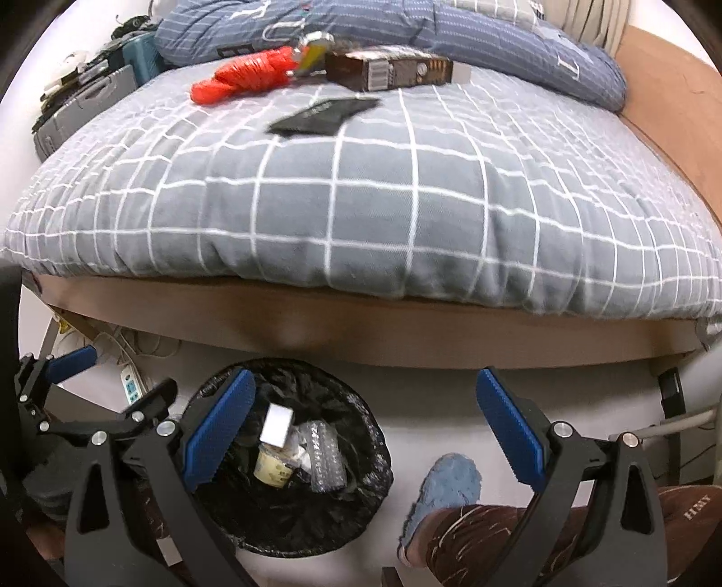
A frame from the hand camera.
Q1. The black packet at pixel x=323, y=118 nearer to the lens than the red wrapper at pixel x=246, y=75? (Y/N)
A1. Y

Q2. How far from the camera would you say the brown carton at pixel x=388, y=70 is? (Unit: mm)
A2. Around 249 millimeters.

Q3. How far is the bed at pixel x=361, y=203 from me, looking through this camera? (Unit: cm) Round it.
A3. The camera is 16 centimeters from the bed at pixel x=361, y=203.

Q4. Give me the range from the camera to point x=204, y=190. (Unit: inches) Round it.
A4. About 6 inches.

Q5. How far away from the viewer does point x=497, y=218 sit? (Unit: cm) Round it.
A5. Maybe 16 centimeters.

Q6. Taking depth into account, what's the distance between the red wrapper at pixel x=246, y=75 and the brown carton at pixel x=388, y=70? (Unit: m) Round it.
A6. Around 0.17 meters, point to point.

